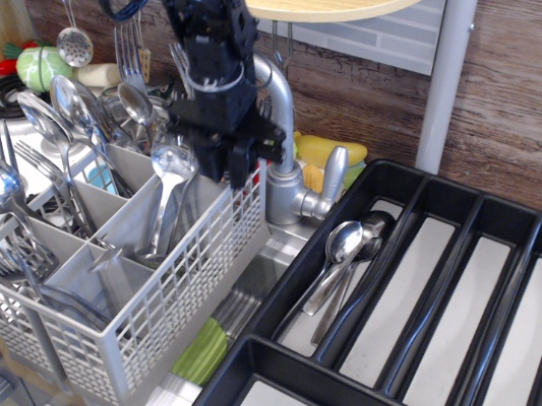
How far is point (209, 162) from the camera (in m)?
0.500
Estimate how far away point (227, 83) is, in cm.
42.2
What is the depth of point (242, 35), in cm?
40.3
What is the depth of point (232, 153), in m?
0.472
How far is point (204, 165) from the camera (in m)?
0.499
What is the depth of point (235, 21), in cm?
38.4
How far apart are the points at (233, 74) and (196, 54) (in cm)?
3.0
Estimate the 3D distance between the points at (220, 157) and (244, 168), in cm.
4.4
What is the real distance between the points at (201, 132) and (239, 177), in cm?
4.6
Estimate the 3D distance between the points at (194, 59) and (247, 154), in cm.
8.7
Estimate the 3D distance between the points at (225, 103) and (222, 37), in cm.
5.1
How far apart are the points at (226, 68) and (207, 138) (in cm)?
8.0
